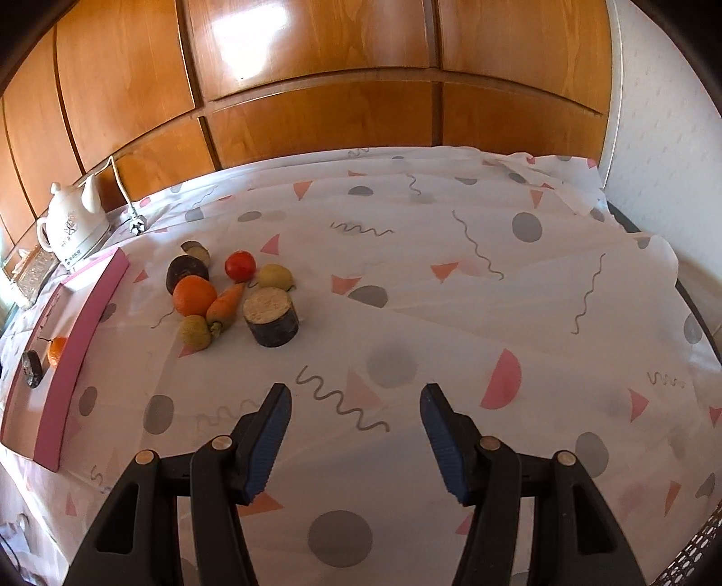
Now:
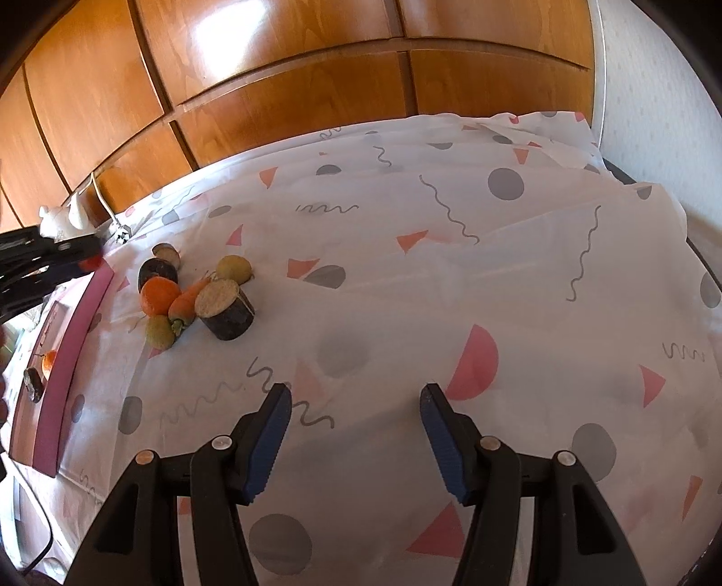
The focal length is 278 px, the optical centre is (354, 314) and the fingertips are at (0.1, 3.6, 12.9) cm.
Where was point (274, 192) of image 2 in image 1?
[306, 205]
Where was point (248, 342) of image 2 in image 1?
[296, 351]
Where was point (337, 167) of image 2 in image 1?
[370, 189]
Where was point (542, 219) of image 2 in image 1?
[556, 262]
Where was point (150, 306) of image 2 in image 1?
[186, 305]
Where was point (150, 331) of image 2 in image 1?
[184, 330]
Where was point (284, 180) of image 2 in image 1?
[316, 195]
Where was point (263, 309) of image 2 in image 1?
[309, 320]
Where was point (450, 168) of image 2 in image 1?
[477, 206]
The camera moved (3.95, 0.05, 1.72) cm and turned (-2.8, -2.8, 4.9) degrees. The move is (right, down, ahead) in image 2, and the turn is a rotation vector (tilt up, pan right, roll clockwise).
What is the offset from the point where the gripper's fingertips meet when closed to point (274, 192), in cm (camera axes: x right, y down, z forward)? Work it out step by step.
Match in image 1: (306, 205)
Lens distortion: too large to triangulate
Depth by eye ≈ 28.9 cm
Right of the camera ≈ -9.3 cm
Down from the camera ≈ -14.2 cm
Offset = (right, down, depth) − fingertips = (-9.3, -14.2, 28.9) − (0.1, 3.6, 12.9) = (-9.4, -17.8, 16.0) cm
If I closed now, would that point be between the fingertips? no
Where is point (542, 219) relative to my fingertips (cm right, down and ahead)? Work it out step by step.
Match in image 1: (556, 262)
Lens distortion: too large to triangulate
Depth by eye ≈ 15.4 cm
Right of the camera ≈ 13.2 cm
Down from the camera ≈ -6.7 cm
Offset = (right, down, depth) − fingertips = (13.2, -6.7, 15.4) − (0.1, 3.6, 12.9) = (13.1, -10.3, 2.5) cm
If I closed now, would that point be between the fingertips? no
